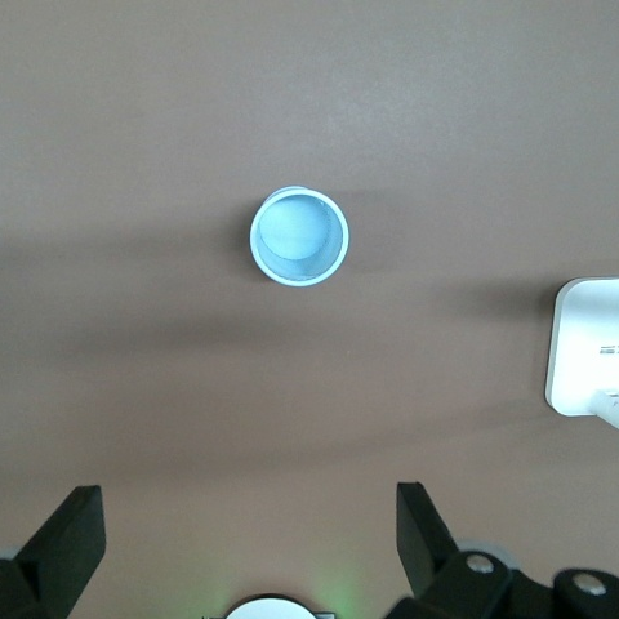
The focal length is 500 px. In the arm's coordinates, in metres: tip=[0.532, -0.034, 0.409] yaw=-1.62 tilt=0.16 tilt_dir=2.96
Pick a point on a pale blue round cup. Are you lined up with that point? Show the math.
Pale blue round cup: at (299, 235)
Where the gripper would land: (277, 266)
Error right in the image ≈ 0.025 m
Error up in the image ≈ 0.035 m
Image right, in the arm's axes = (cos(yaw), sin(yaw)) = (cos(-1.62), sin(-1.62)) = (-0.049, -0.999)
Image up, in the arm's axes = (-sin(yaw), cos(yaw)) = (0.999, -0.049)
Move = error right × image right + error up × image up = 0.025 × (-0.049, -0.999) + 0.035 × (0.999, -0.049) = (0.034, -0.027) m
Goal = tip + move = (0.532, -0.034) + (0.034, -0.027) = (0.566, -0.061) m
Length of the move = √(0.034² + (-0.027)²) = 0.043 m
Lined up (within 0.02 m)? 0.043 ≥ 0.02, so no
